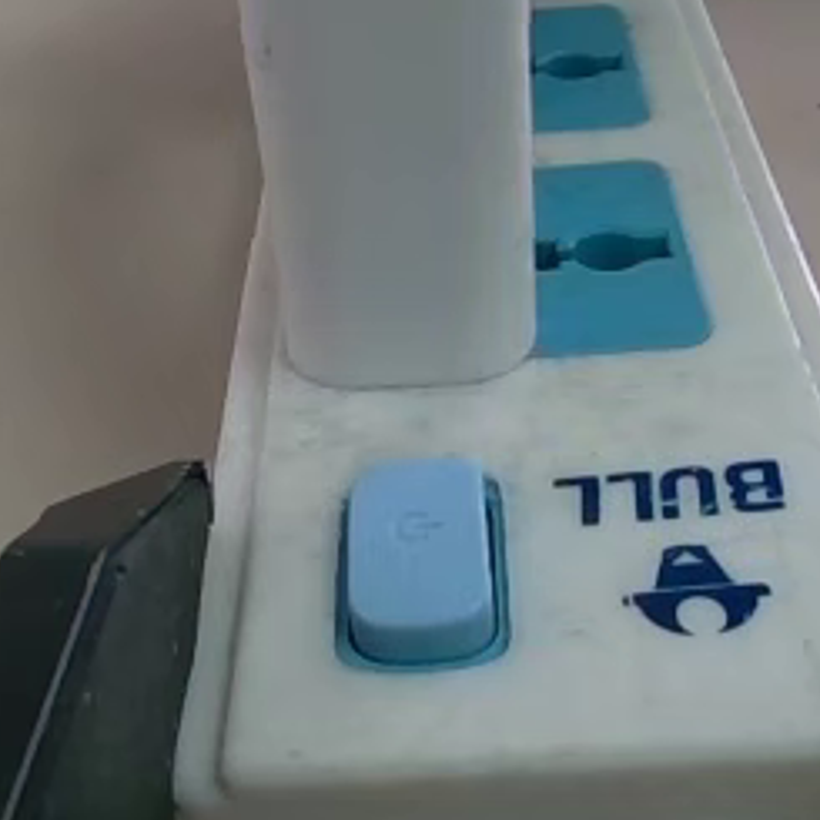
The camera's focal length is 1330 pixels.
### To centre the strip in the next shot, should the wrist yaw right or left?
1) left
2) right
2

### Suppose the arm on whichever side of the frame is closer handles the strip. Is that the right-side arm?
1) no
2) yes
2

